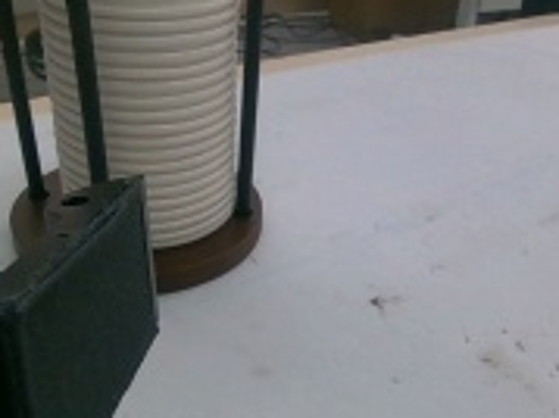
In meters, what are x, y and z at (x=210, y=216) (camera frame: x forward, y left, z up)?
(0.292, 0.028, -0.003)

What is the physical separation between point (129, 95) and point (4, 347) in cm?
18.8

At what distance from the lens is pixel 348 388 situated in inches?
9.23

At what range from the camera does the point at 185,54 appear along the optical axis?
244mm

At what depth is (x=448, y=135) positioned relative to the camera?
419mm

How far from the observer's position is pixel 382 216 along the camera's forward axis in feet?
1.092

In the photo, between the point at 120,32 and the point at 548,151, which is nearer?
the point at 120,32

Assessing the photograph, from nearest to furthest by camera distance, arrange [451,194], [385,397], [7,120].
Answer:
[385,397]
[451,194]
[7,120]

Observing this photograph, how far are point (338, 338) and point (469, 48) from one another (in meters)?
0.402

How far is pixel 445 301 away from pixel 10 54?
20.1 cm

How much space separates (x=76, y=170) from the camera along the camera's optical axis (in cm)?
27.2

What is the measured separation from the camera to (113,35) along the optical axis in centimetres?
23.4

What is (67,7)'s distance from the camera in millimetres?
217

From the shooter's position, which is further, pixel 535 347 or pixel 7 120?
pixel 7 120

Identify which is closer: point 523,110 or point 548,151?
point 548,151

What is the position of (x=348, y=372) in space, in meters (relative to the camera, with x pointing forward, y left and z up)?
(0.241, -0.025, -0.059)

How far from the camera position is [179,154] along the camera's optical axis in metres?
0.267

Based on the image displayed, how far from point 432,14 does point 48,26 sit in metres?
2.731

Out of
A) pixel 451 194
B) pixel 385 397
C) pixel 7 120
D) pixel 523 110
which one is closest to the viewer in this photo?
pixel 385 397

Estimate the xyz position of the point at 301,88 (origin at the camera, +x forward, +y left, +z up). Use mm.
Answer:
(475, -16, 84)

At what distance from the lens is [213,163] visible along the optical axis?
280 millimetres

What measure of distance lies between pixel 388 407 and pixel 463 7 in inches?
91.82

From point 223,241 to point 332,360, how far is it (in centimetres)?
7.5
